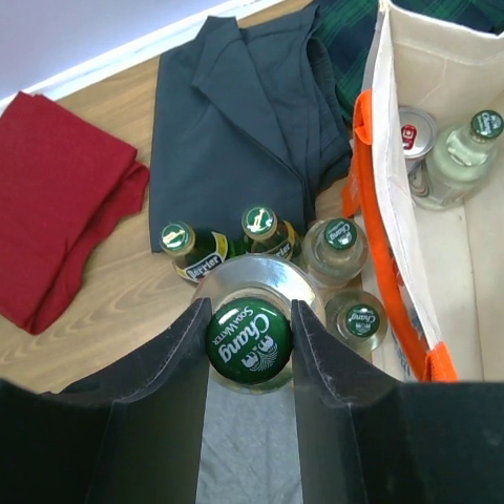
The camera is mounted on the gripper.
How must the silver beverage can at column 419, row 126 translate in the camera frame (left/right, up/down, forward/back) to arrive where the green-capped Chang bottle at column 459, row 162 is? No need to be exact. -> right: 38 mm, down: 34 mm, back: 0 mm
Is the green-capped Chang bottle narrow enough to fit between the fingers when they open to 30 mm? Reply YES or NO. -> NO
